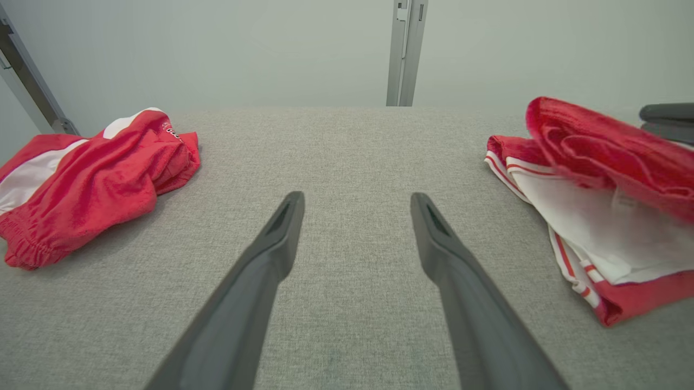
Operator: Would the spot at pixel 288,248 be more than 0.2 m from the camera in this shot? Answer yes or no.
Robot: No.
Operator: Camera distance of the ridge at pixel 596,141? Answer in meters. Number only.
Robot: 0.198
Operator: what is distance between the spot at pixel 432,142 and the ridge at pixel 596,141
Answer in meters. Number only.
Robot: 0.165
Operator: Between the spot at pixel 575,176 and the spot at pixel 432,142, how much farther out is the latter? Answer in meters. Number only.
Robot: 0.118
